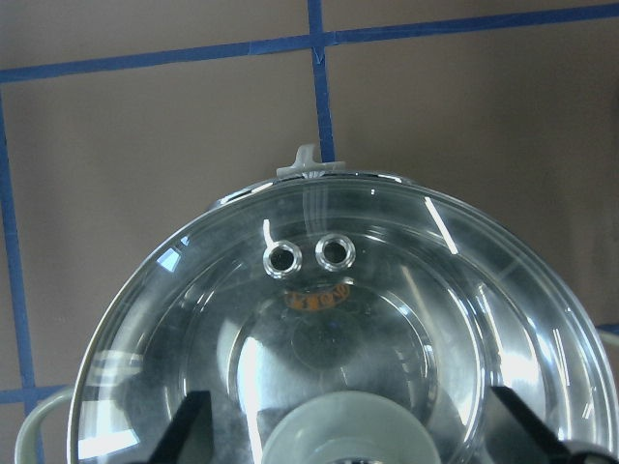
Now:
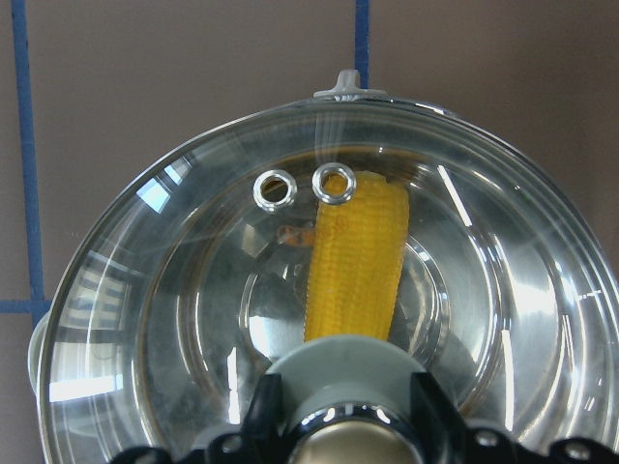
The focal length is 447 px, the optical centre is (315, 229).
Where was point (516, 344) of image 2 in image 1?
hidden
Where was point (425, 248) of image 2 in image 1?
[402, 303]
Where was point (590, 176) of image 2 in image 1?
[558, 212]
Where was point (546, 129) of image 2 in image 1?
[509, 171]
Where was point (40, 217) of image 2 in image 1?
[26, 305]
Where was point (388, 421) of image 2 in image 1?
out of view
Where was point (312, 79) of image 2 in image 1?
[282, 147]
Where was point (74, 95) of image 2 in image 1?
[54, 184]
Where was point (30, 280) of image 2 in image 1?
[20, 369]
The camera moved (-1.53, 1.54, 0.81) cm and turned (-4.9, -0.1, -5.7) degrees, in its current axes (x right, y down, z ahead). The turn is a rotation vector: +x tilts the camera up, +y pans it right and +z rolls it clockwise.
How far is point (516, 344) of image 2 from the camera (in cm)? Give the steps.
Match in image 1: hidden, so can't triangulate
Depth by eye: about 23.8 cm
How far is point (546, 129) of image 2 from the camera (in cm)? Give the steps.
Match in image 1: (509, 171)
Lens distortion: small
With the camera's turn undone = (509, 171) rotated by (4.9, 0.1, 5.7) degrees = (519, 152)
Disparity in x = 519 - 546 = -27 px
Pixels from centre = 519 - 315 = 204 px
Depth = (focal length * move right - pixels from centre * move ahead) / disparity = (447 * (-1.53) - 204 * 0.81) / (-27) = (-683.91 - 165.24) / (-27) = -849.15 / (-27) = 31.4 cm
